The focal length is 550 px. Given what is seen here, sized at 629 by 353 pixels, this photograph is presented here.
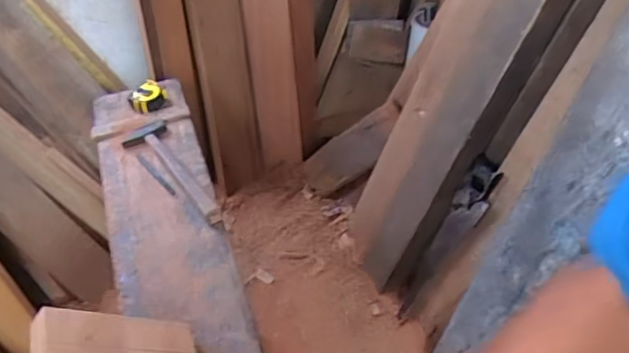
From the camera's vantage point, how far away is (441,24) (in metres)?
1.28

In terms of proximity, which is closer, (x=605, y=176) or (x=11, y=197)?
(x=605, y=176)

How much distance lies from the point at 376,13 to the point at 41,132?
3.598 ft

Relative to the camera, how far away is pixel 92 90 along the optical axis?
1.42 m

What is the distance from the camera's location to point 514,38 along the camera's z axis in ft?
3.46

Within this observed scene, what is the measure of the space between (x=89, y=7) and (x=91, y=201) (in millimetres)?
584

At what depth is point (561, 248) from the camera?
0.95 metres

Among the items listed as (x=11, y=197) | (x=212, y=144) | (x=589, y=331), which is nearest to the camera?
(x=589, y=331)

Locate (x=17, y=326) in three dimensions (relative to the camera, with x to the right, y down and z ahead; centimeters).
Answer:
(-57.7, 29.3, 103.5)

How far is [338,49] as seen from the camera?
1888 mm

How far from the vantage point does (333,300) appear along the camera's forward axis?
1.45 meters

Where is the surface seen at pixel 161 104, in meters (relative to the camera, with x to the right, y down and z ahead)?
(-0.302, -0.142, 1.072)

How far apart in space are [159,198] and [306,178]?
79.3 centimetres

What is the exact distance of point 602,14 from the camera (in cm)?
96.2

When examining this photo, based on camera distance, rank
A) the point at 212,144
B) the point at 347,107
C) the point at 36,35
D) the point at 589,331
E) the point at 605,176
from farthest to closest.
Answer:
the point at 347,107, the point at 212,144, the point at 36,35, the point at 605,176, the point at 589,331

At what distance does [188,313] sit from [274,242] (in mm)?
779

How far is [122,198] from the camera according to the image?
0.92 metres

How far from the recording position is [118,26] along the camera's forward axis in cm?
161.6

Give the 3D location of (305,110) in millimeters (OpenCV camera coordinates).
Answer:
(-37, -234, 1976)

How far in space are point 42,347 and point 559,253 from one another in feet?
2.60

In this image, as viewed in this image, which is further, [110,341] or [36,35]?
[36,35]

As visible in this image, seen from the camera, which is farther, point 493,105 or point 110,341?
point 493,105

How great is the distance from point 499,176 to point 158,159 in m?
0.67
